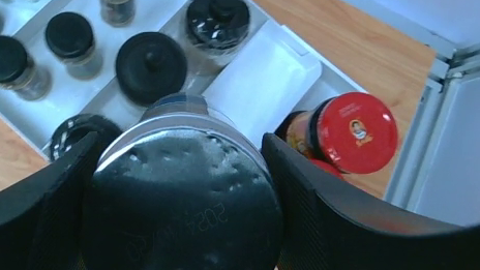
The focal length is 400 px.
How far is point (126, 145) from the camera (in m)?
0.103
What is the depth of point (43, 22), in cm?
43.3
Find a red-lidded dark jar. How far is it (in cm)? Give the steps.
Position in the image: (350, 131)
Edge pixels: (326, 100), (355, 173)
Span in pixels = √((355 − 326)² + (173 − 100)²) = 79 px
Real span ≈ 6.1 cm
Depth = focal length × real span / span in pixels = 400 × 6.1 / 79 = 30.9 cm
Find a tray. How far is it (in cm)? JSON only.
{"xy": [276, 75], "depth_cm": 46.0}
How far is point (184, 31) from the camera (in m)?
0.364
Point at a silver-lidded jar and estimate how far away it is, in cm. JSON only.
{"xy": [182, 218], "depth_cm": 10.3}
